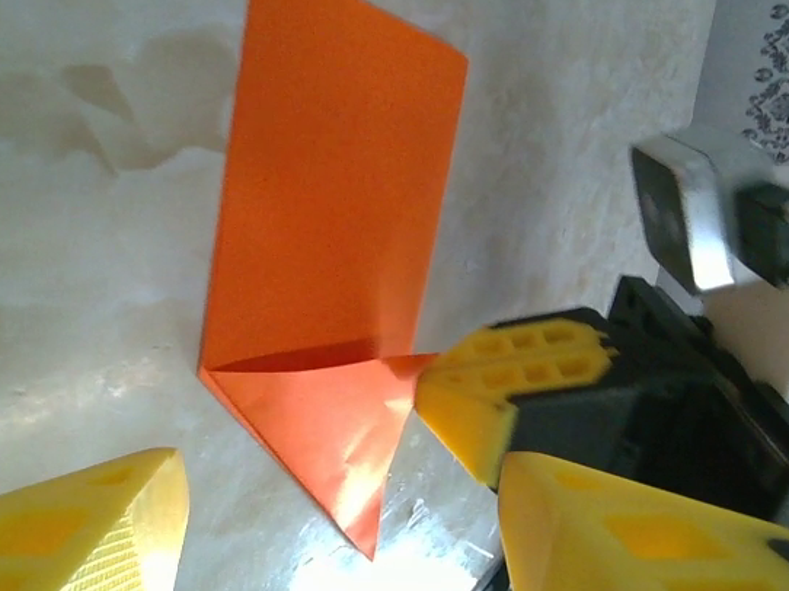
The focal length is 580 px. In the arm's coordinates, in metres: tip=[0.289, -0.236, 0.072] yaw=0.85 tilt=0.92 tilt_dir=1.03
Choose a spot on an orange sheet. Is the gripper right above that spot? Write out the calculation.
Orange sheet: at (350, 98)
Where the gripper would land: (139, 374)
Gap right in the image ~ 0.072 m
Gap up in the image ~ 0.058 m
Image right, in the arm's axes = (cos(yaw), sin(yaw)) = (cos(0.85), sin(0.85)) = (0.660, 0.751)
Image up, in the arm's axes = (-sin(yaw), cos(yaw)) = (-0.751, 0.660)
Move = gap right * image right + gap up * image up = 0.072 * (0.660, 0.751) + 0.058 * (-0.751, 0.660) = (0.004, 0.092) m
Goal = tip + move = (0.289, -0.236) + (0.004, 0.092) = (0.293, -0.144) m
Length of the move = sqrt(0.004**2 + 0.092**2) = 0.092 m
Lined up (within 0.02 m)? 0.092 >= 0.02, so no
